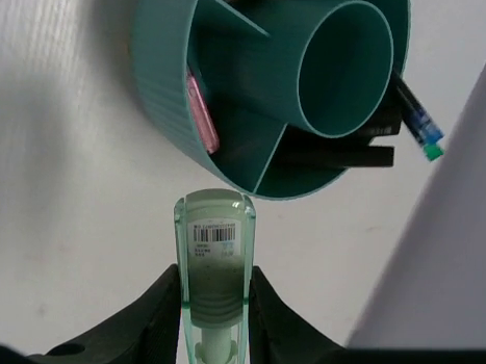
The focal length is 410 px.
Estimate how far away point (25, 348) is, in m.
0.299
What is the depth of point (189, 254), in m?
0.134
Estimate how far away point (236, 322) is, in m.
0.146
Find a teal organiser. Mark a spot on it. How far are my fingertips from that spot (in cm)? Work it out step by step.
Where the fingertips would meet: pixel (215, 273), depth: about 14.9 cm
Teal organiser: pixel (302, 55), depth: about 17.3 cm
Forward = object depth - fingertip depth = 17.3 - 14.9 = 2.4 cm
Right of the fingertips: about 3.6 cm
Down from the fingertips: about -9.0 cm
Straight-line distance = sqrt(forward^2 + right^2 + down^2) = sqrt(2.4^2 + 3.6^2 + (-9.0)^2) = 10.0 cm
